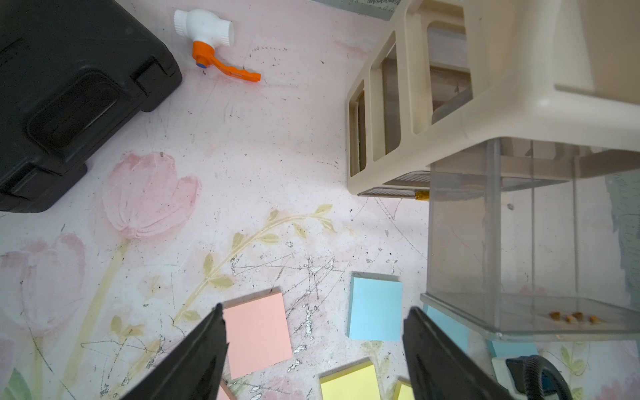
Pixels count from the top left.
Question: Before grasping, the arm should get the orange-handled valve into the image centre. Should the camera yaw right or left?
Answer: left

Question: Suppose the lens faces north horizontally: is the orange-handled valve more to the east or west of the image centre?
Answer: west

